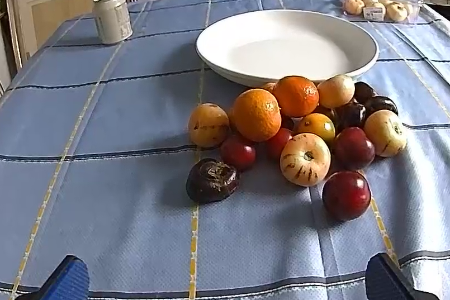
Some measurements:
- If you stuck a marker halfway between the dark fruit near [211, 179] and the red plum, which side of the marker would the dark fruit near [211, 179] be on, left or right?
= left
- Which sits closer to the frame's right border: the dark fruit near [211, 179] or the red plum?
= the red plum
